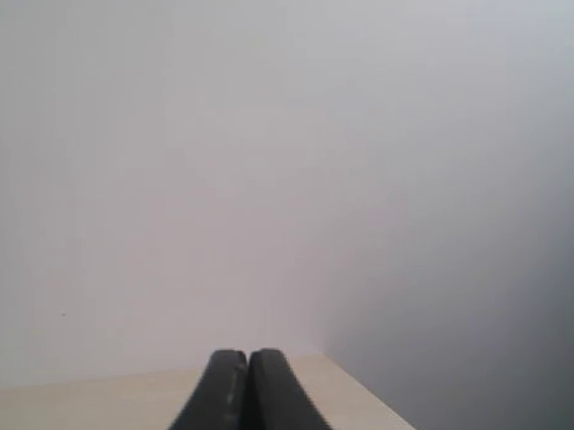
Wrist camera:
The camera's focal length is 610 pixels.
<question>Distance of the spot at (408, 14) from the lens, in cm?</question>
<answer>That's 74.0 cm.</answer>
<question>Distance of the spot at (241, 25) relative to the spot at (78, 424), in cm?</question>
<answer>It comes to 44.7 cm.</answer>
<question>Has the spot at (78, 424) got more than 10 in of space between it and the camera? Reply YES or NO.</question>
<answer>YES.</answer>
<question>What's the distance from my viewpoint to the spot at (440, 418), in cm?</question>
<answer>About 91.2 cm from the camera.</answer>
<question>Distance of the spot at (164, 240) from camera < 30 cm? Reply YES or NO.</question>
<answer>NO.</answer>
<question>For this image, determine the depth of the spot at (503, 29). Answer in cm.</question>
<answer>Roughly 79.3 cm from the viewpoint.</answer>
